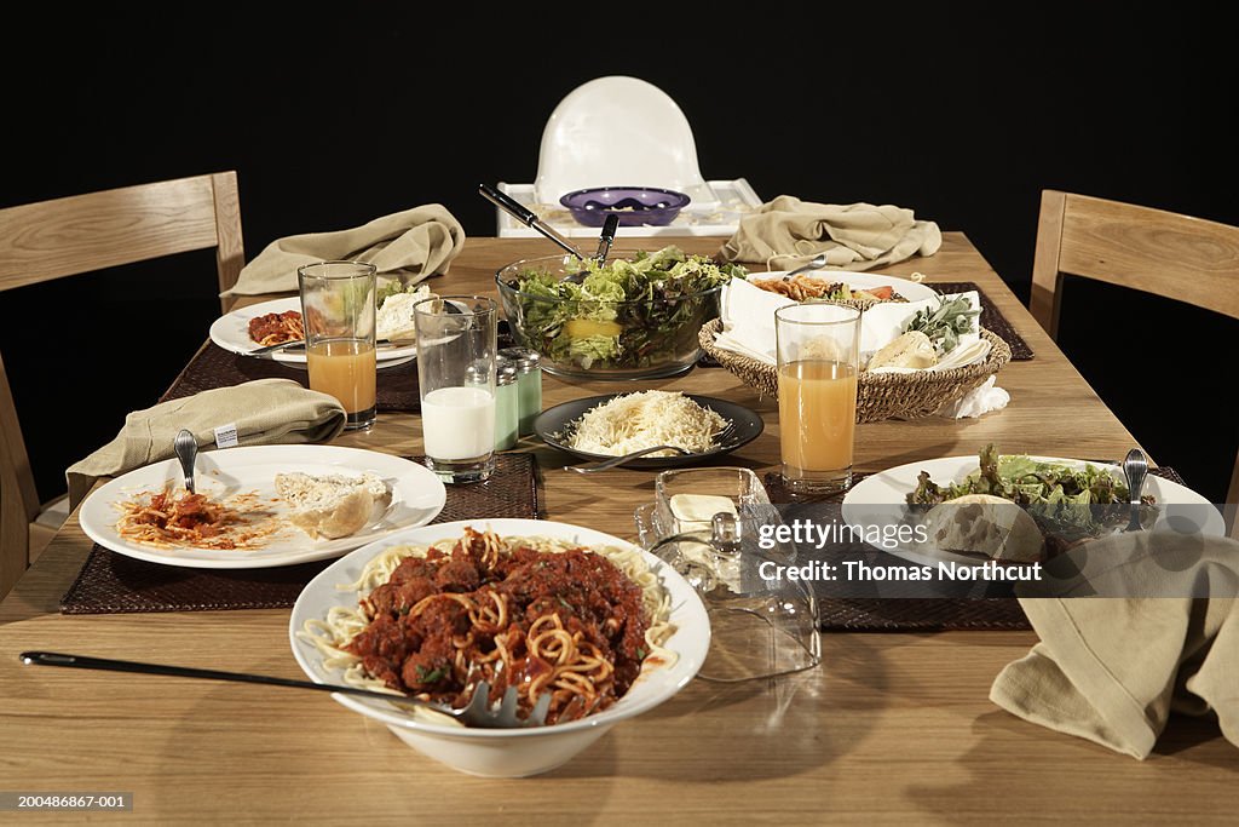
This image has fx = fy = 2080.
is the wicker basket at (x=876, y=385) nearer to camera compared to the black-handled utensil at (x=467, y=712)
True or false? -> false
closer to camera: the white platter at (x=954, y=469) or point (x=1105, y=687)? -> I'd say point (x=1105, y=687).
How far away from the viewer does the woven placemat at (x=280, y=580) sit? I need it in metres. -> That's 1.544 metres.
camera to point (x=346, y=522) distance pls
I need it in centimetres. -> I'd say 155.9 centimetres.
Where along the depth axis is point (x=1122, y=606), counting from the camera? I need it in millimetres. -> It's 1375 millimetres away.
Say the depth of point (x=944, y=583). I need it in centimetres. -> It's 152.3 centimetres away.
